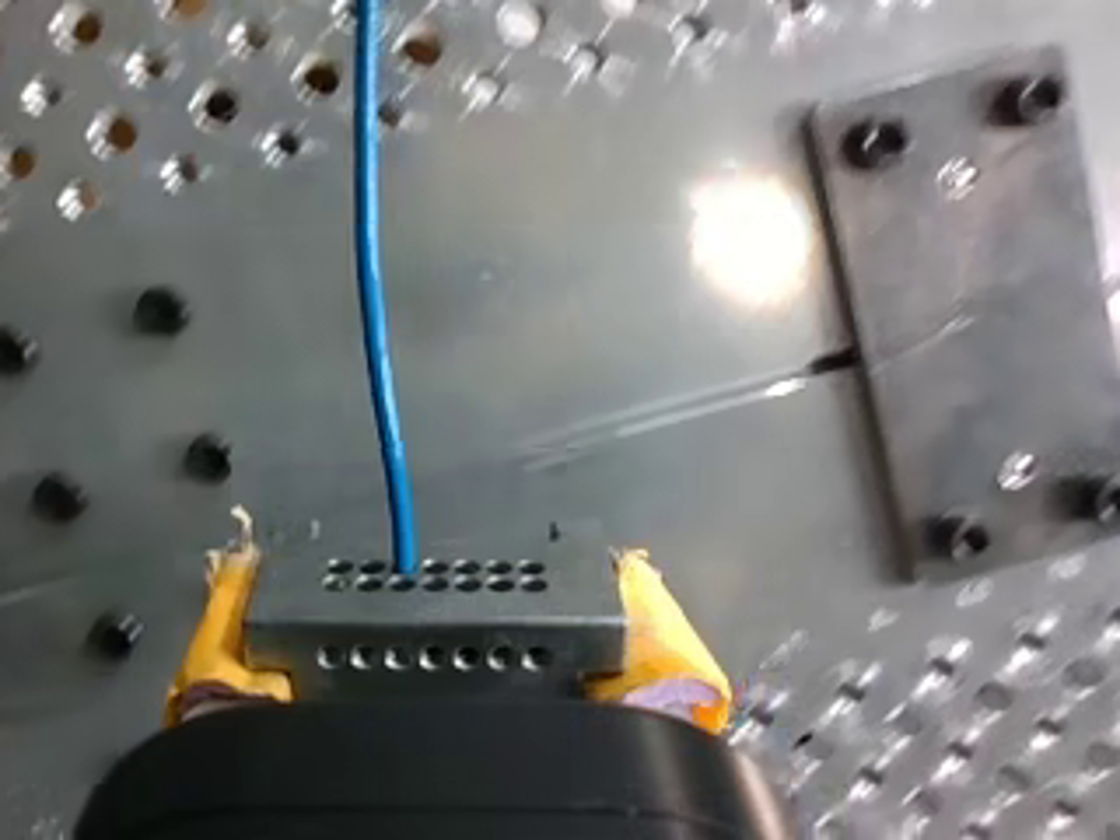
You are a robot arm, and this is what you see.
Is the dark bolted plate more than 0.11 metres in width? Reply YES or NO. NO.
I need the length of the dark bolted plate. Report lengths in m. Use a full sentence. The overall length of the dark bolted plate works out to 0.098 metres.
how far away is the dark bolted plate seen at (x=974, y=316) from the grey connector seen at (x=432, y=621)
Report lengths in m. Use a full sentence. The real-world distance between the grey connector and the dark bolted plate is approximately 0.152 metres.
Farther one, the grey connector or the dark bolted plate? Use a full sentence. Ranking the grey connector and the dark bolted plate by depth, the farther comes out as the dark bolted plate.
